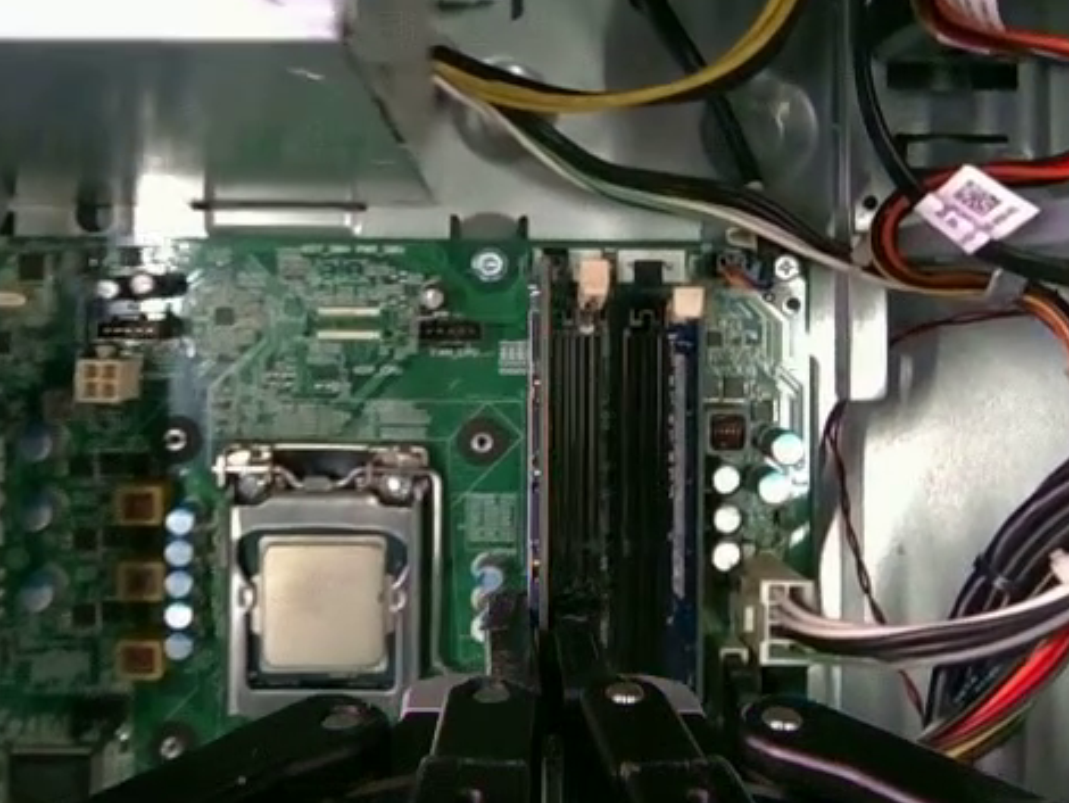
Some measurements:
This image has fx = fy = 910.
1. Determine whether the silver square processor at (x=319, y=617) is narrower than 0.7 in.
No.
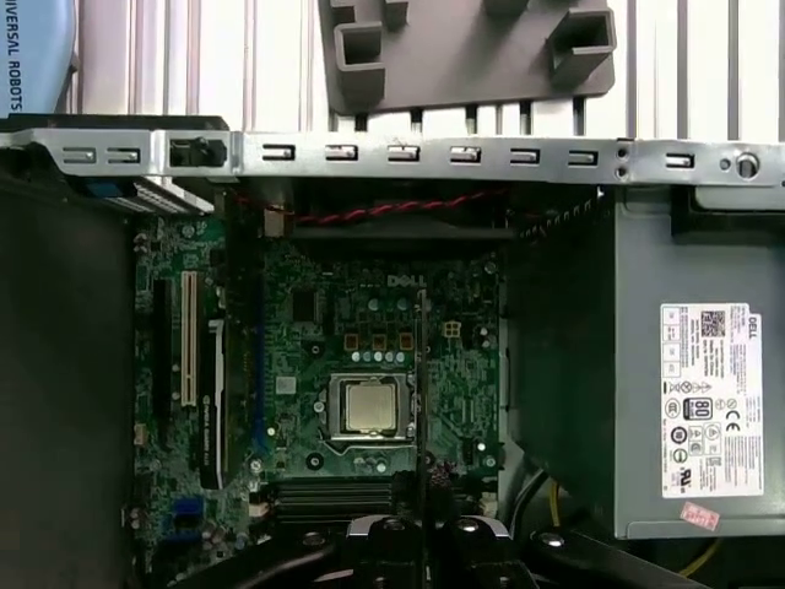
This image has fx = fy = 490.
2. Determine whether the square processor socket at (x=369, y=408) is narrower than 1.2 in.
No.
